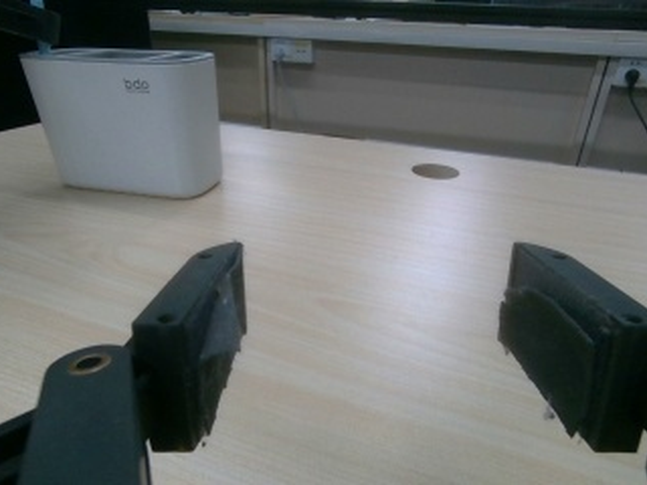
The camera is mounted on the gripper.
I'd like the distance from the camera to the holder near (124,122). In mm, please. Answer in JSON.
Answer:
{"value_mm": 356}
I'd like the distance from the camera to point (492,235). In mm, please. Answer in JSON.
Answer:
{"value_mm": 334}
I'd like the distance from the camera to point (405,122). In mm, please. Answer in JSON.
Answer:
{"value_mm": 1642}
I'd like the distance from the camera to point (334,298). In mm, please. Answer in JSON.
Answer:
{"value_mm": 261}
